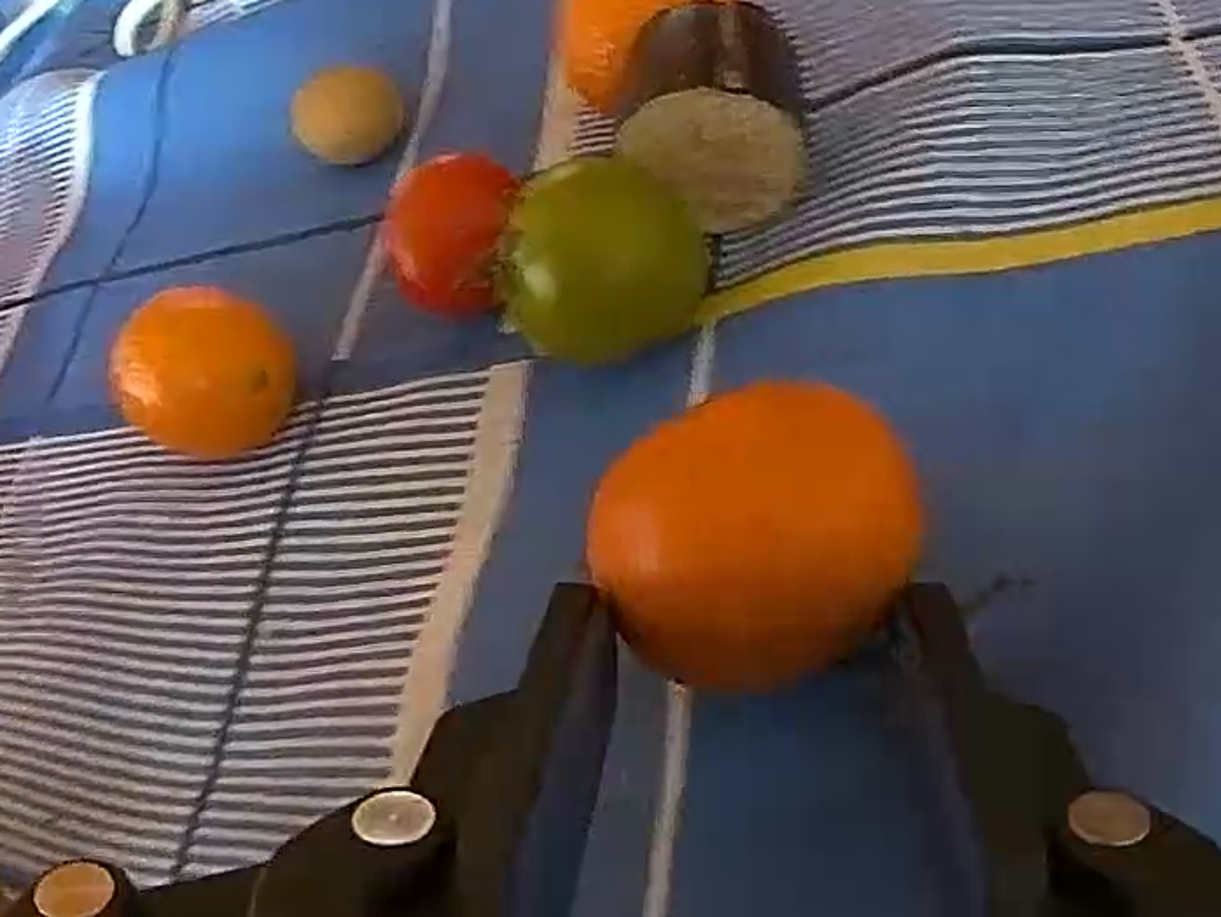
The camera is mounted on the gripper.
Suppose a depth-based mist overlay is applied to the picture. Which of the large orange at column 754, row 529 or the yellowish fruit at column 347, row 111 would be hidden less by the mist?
the large orange
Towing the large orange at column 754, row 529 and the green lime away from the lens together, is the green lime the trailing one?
no
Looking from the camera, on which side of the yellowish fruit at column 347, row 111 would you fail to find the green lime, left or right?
left
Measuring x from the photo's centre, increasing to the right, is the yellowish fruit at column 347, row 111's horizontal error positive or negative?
negative
